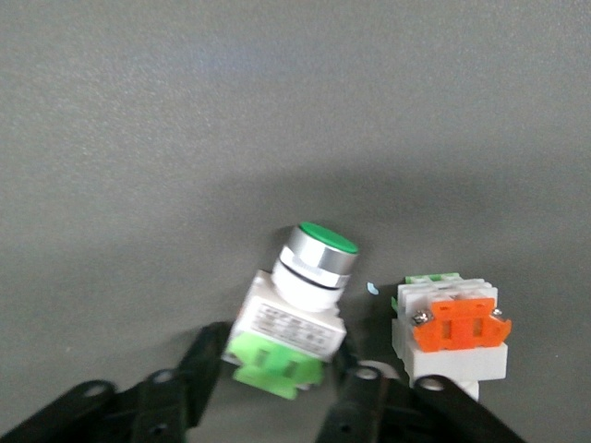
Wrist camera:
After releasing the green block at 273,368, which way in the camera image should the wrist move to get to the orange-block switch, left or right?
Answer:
Right
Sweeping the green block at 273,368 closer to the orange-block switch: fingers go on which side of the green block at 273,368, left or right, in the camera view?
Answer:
Left
